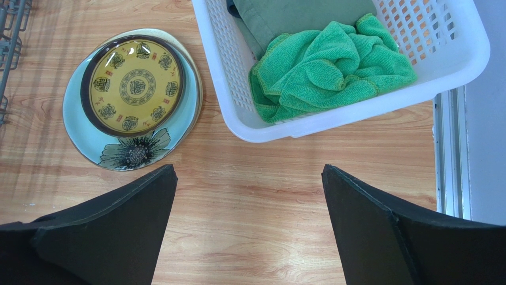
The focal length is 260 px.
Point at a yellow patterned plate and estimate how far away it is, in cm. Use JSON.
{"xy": [133, 86], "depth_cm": 36.7}
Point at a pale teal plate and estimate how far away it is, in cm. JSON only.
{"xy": [128, 151], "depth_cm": 35.3}
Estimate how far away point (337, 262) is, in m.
0.327
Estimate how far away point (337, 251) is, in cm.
32.9
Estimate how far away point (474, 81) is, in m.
0.364
